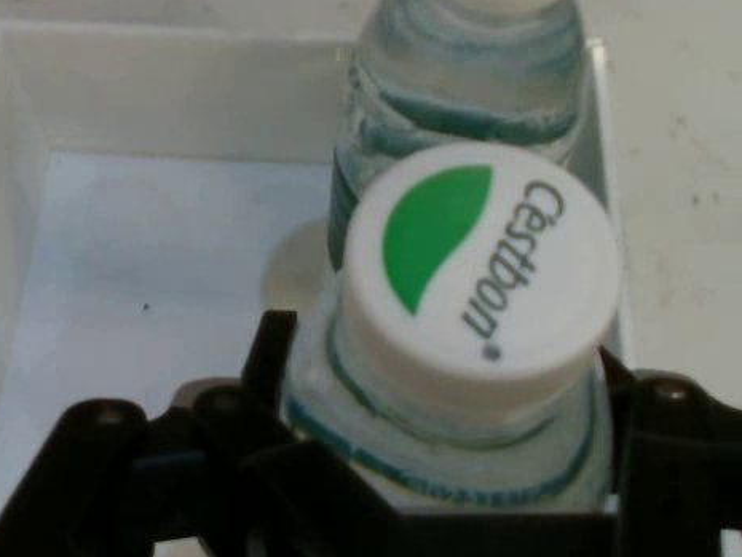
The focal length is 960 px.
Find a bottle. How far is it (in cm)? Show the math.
Pixel: (469, 51)
Edge pixels: (359, 38), (586, 79)
Span in pixels = √((586 - 359)² + (79 - 38)²) = 231 px
Physical span ≈ 5.2 cm
Depth = focal length × physical span / span in pixels = 960 × 5.2 / 231 = 21.6 cm
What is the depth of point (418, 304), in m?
0.122
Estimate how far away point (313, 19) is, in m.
0.414
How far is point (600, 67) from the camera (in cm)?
29.5
